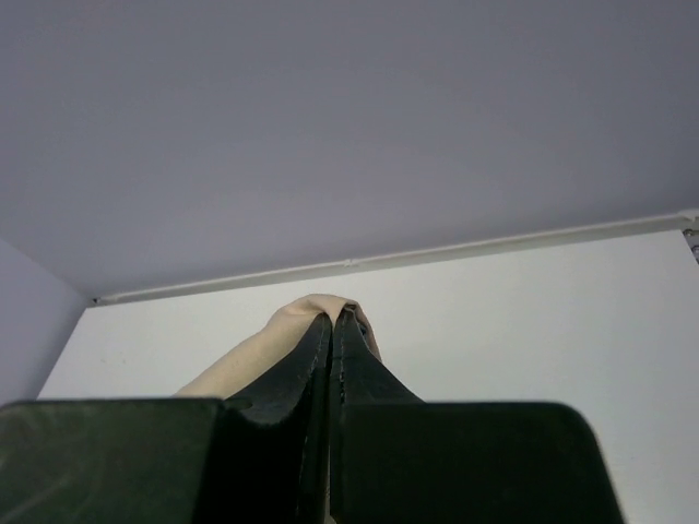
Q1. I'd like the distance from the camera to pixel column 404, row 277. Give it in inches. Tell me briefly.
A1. Looks like 26.8 inches.

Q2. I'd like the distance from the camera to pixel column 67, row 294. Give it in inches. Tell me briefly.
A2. Looks like 36.4 inches.

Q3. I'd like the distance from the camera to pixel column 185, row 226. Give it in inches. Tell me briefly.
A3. Looks like 28.4 inches.

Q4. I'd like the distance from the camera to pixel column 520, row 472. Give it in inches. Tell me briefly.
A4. Looks like 1.2 inches.

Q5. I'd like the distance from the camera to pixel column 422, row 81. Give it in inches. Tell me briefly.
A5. Looks like 19.1 inches.

